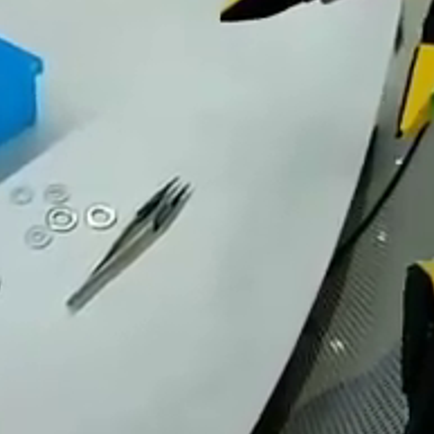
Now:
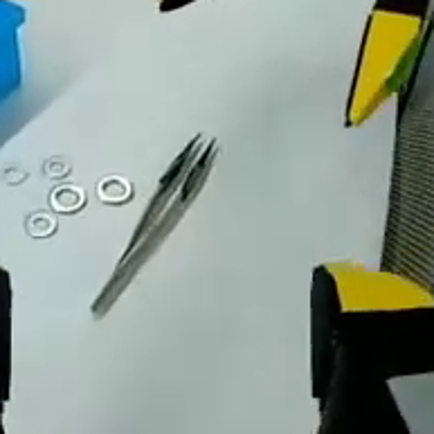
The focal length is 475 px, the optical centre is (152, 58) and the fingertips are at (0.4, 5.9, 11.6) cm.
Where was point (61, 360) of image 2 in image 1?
[37, 347]
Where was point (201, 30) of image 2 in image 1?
[209, 86]
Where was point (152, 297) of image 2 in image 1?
[121, 306]
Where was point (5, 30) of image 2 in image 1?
[25, 77]
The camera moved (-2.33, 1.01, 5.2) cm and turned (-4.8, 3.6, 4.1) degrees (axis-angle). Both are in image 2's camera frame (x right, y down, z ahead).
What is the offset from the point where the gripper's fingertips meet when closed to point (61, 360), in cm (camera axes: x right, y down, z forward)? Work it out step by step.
Match in image 1: (37, 347)
Lens distortion: too large to triangulate
Depth ≈ 15.7 cm
Right of the camera ≈ -3.6 cm
Down from the camera ≈ 11.9 cm
Offset = (right, down, depth) − fingertips = (-3.6, 11.9, 15.7) − (0.4, 5.9, 11.6) = (-4.0, 6.0, 4.1) cm
Would closing now pinch that exact spot? no
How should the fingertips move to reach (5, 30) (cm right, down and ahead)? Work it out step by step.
Match in image 1: (25, 77)
Lens distortion: too large to triangulate
Depth ≈ 26.9 cm
Right of the camera ≈ -8.6 cm
Down from the camera ≈ -1.6 cm
Offset = (right, down, depth) − fingertips = (-8.6, -1.6, 26.9) − (0.4, 5.9, 11.6) = (-9.0, -7.5, 15.3) cm
Would closing now pinch that exact spot? no
